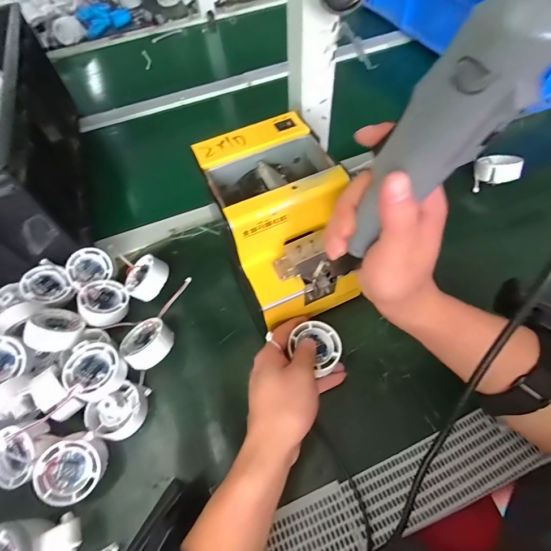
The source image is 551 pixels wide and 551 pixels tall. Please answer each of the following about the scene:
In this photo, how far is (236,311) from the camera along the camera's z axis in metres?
0.400

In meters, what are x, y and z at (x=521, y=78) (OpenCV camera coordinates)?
(0.096, -0.077, 0.126)

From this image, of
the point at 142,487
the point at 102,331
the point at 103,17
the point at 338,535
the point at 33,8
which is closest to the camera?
the point at 338,535

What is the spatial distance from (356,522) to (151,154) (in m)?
1.138

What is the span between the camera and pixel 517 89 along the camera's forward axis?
12.8cm

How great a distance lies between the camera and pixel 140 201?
3.617 feet

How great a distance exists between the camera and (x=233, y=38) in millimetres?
874

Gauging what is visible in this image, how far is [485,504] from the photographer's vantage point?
19.96 inches

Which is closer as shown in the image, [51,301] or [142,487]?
[142,487]

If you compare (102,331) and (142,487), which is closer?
(142,487)

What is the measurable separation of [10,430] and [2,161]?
25.9 centimetres

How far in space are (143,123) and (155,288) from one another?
2.877ft

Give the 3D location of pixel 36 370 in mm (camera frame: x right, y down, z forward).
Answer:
(-262, 104, 355)

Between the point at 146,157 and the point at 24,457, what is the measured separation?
3.252 ft

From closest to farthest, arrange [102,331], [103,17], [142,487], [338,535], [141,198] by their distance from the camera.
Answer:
[338,535] → [142,487] → [102,331] → [103,17] → [141,198]

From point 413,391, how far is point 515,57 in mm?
298

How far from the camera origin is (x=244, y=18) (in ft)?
2.736

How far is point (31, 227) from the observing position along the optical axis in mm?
379

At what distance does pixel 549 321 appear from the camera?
0.269 metres

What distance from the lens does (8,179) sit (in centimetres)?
32.1

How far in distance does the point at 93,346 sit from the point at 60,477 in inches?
4.69

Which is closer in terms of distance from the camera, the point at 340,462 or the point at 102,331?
the point at 340,462

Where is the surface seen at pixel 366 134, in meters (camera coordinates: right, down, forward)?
(0.058, -0.089, 0.205)
